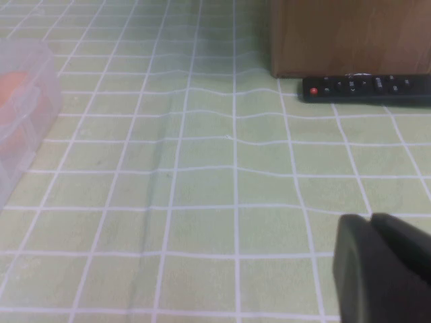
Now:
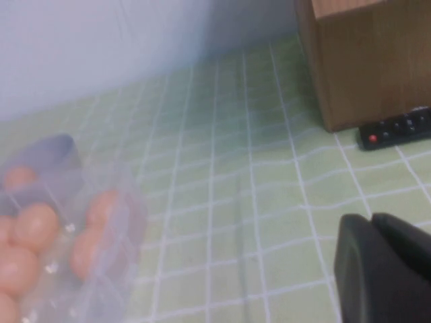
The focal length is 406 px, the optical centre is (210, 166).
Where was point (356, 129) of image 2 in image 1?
[300, 80]
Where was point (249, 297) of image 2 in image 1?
[153, 207]
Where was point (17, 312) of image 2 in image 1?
out of view
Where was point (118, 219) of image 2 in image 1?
[26, 97]
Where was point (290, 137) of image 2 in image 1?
[234, 72]
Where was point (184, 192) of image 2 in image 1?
[109, 97]
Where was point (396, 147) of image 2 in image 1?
[332, 105]
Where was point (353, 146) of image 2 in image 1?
[293, 95]
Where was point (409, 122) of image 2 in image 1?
[352, 83]
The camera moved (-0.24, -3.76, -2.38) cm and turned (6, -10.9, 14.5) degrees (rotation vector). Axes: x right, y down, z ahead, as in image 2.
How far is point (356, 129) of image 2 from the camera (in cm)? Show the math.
Same point in image 1: (300, 80)
Lens distortion: small
With the camera's turn undone = (300, 80) rotated by (-6, 10.9, -14.5) degrees = (361, 89)
Parallax in y = 89 − 129 = -40 px
Pixels from centre = 89 − 166 = -77 px
Depth = (focal length × move down − pixels from centre × move ahead) ÷ parallax = (406 × (-3.76) − (-77) × (-2.38)) ÷ (-40) = (-1526.56 − 183.26) ÷ (-40) = -1709.82 ÷ (-40) = 42.7 cm
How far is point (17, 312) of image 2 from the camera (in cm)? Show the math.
Same point in image 1: out of view, so can't triangulate
Depth ≈ 36.9 cm
